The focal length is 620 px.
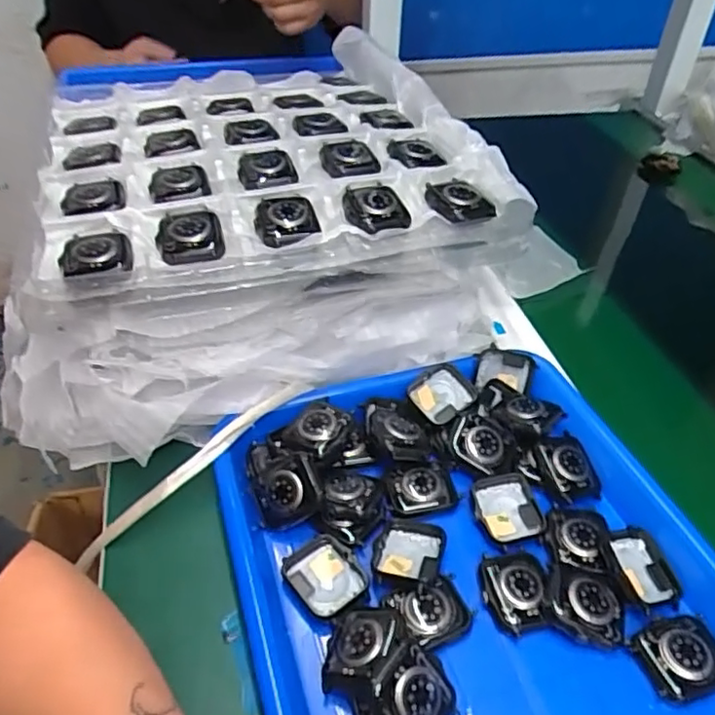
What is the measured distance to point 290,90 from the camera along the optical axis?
563 mm

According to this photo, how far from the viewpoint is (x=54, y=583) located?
295 mm

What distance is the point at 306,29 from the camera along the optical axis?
79.0 centimetres

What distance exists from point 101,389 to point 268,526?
5.09 inches

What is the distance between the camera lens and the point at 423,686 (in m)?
0.288

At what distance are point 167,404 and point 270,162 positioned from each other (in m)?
0.190

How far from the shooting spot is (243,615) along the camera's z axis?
0.327m

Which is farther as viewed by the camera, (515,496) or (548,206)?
(548,206)

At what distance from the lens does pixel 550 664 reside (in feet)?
1.038

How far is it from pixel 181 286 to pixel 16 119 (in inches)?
47.48

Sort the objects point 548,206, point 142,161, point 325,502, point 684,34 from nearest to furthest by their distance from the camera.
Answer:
point 325,502 → point 142,161 → point 684,34 → point 548,206

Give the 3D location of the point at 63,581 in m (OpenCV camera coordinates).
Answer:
(-0.142, 0.108, 0.299)

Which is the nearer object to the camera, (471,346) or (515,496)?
(515,496)

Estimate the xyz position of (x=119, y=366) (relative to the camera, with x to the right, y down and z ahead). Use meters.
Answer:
(-0.147, 0.006, 0.383)

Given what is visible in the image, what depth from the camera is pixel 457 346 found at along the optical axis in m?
0.453

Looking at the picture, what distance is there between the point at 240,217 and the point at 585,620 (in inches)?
11.96

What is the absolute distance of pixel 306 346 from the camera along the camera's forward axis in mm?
416

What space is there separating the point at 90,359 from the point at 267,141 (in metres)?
0.213

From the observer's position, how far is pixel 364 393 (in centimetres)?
42.9

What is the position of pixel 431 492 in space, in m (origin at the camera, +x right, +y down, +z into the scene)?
(0.046, 0.084, 0.384)

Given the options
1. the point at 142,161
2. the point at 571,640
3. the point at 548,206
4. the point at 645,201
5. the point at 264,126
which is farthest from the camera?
the point at 548,206

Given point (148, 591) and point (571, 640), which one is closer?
point (571, 640)

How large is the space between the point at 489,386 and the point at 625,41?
1.671 meters
